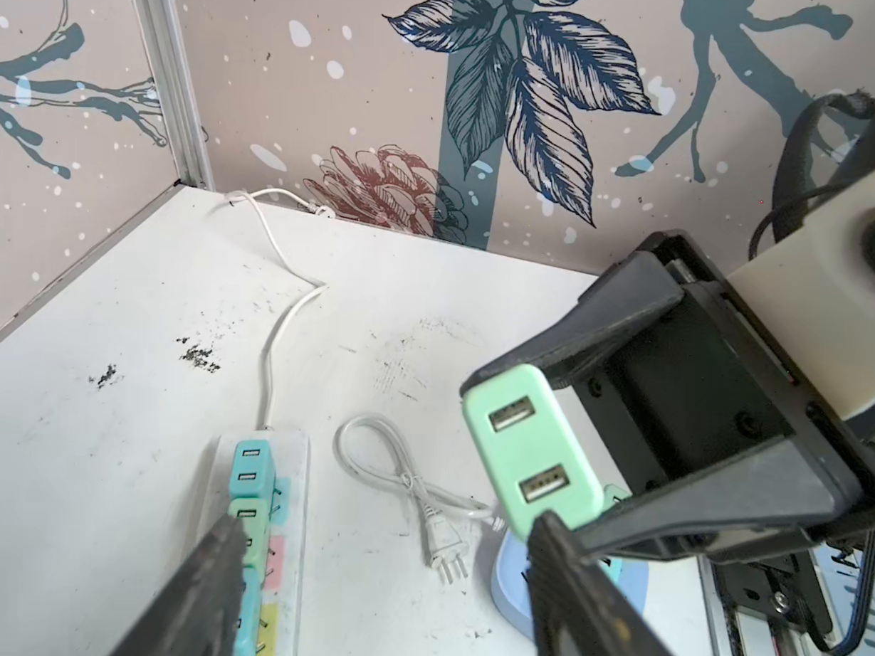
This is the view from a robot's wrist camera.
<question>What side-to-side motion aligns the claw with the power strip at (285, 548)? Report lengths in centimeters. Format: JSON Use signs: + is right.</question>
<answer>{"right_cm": -7.0}</answer>
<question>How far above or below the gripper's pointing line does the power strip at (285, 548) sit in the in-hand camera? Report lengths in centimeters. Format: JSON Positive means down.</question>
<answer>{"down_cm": 24.9}</answer>
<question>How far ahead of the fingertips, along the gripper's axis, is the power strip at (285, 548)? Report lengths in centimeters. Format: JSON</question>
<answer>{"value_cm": 16.6}</answer>
